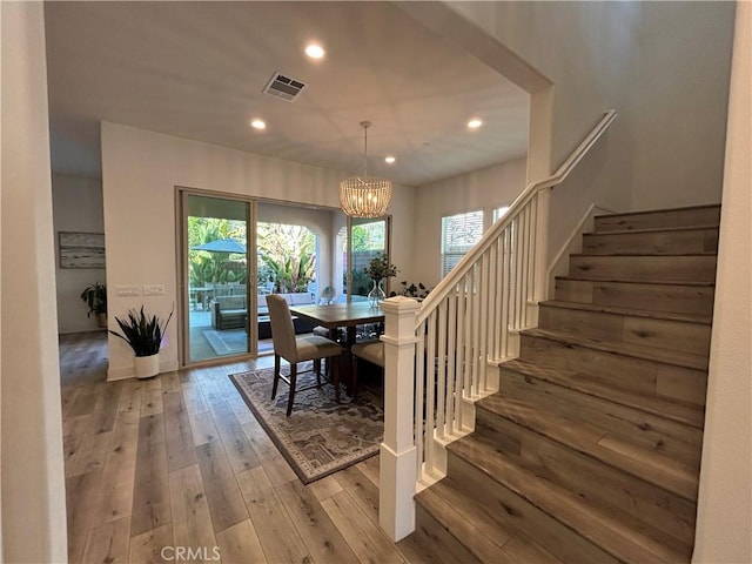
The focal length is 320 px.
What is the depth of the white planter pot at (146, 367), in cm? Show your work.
Opposite edges: (134, 366), (160, 366)
Physical span ≈ 28.5 cm
Span in the image = 160 - 134 = 26 px
Distance from the camera = focal length × physical span / span in the image = 320 × 28.5 / 26 = 350.8 cm
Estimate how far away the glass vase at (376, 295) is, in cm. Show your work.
Opposite edges: (378, 280), (378, 307)
Physical span ≈ 32.5 cm
Span in the image = 307 - 280 = 27 px
Distance from the camera = focal length × physical span / span in the image = 320 × 32.5 / 27 = 385.2 cm
